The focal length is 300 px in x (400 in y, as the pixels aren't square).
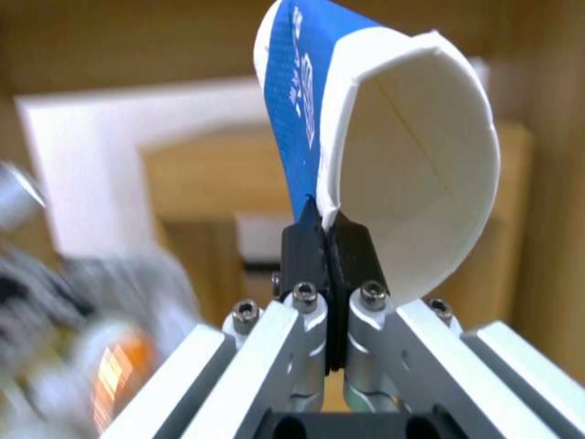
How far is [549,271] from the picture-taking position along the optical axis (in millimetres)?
460

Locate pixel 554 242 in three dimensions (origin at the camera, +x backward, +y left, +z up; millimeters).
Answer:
(-452, -404, -29)

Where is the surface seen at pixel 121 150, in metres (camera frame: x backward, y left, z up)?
(-1.190, 0.684, 0.204)

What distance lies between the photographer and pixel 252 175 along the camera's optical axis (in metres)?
0.47

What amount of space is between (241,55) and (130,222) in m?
0.83

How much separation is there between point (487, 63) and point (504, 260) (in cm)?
37.0

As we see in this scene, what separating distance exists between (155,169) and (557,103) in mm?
626

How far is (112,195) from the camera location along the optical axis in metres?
1.25

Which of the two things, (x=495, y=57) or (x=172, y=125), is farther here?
(x=172, y=125)

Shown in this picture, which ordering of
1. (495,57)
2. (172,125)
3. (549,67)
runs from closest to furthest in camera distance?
(549,67) < (495,57) < (172,125)

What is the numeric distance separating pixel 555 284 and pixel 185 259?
63.3cm

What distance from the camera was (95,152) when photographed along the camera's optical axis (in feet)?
3.97

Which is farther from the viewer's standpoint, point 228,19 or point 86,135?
point 86,135

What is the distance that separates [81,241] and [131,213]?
291 mm

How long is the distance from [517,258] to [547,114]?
18.7 cm

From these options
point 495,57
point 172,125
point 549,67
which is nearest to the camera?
point 549,67

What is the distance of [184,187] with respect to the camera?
48.8 cm

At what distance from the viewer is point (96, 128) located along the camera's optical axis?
118.6 centimetres

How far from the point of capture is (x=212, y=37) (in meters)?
0.73

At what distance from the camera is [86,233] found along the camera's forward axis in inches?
51.55

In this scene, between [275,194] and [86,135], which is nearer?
[275,194]

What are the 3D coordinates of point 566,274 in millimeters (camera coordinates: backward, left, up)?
(-433, -405, -62)

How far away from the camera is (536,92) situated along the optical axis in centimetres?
48.6
